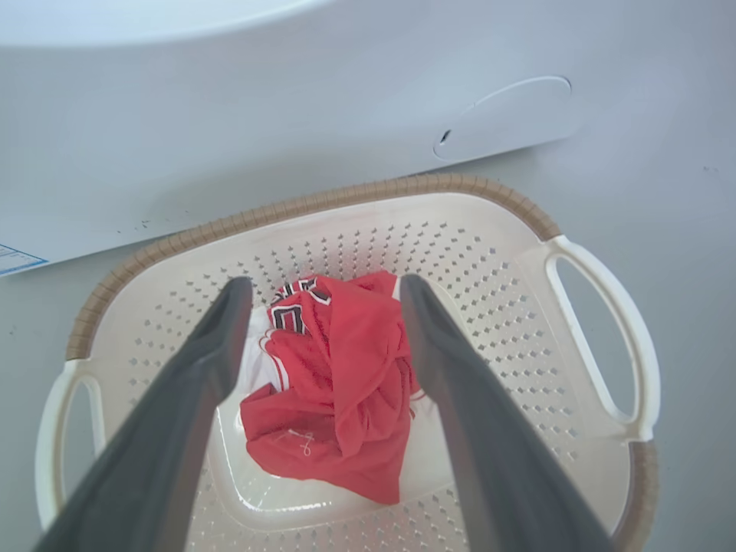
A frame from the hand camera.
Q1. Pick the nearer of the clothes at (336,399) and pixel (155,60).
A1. pixel (155,60)

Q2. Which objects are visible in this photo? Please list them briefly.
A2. Laundry basket, red and white clothing, gripper fingers, white appliance, grey floor.

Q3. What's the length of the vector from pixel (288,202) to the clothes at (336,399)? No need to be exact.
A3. around 13 centimetres

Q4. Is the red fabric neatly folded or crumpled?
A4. The red fabric is crumpled.

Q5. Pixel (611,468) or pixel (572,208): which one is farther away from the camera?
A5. pixel (572,208)

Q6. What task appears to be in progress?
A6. The gripper appears to be handling laundry, either picking it up from a basket or placing it there.

